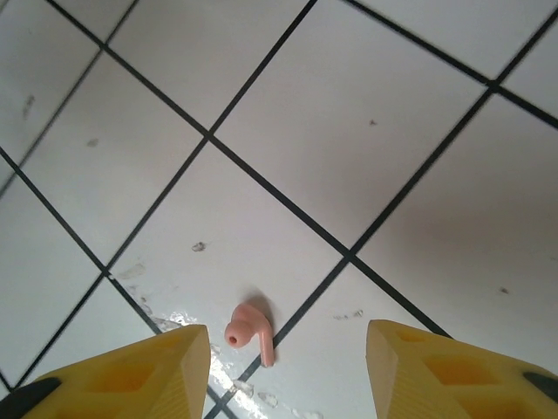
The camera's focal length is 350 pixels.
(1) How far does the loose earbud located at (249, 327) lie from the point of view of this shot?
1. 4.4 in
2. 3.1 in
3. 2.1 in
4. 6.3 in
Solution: 4.
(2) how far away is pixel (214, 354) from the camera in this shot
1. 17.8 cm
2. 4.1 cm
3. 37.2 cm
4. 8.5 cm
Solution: 1.
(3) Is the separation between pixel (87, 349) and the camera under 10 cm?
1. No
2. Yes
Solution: 1.
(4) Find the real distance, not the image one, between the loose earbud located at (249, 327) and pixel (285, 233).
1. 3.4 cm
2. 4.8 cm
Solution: 2.
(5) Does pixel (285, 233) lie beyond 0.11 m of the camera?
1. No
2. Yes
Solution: 2.
